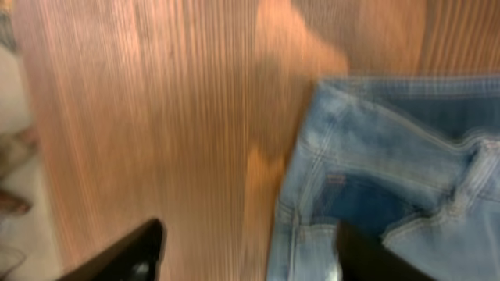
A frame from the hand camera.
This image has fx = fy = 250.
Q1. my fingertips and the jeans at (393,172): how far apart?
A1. About 0.116 m.

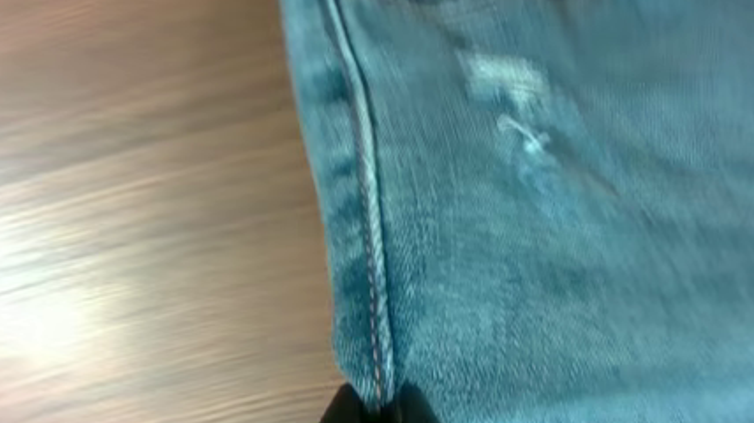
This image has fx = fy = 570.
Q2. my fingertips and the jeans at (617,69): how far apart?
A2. About 0.182 m.

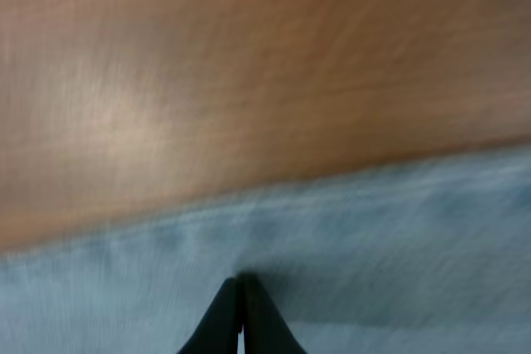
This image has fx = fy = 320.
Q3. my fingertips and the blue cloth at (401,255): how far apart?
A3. About 0.046 m.

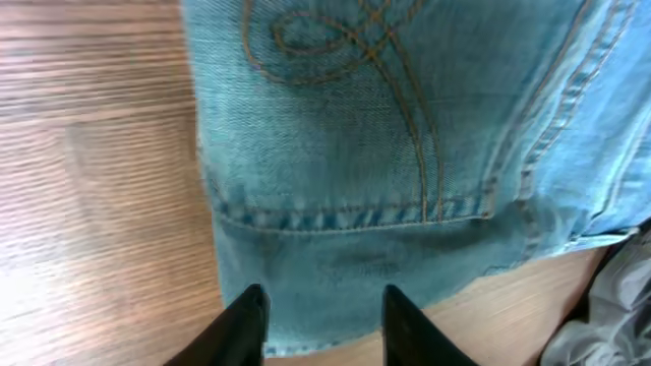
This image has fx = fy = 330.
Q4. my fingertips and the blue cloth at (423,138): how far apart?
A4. About 0.097 m.

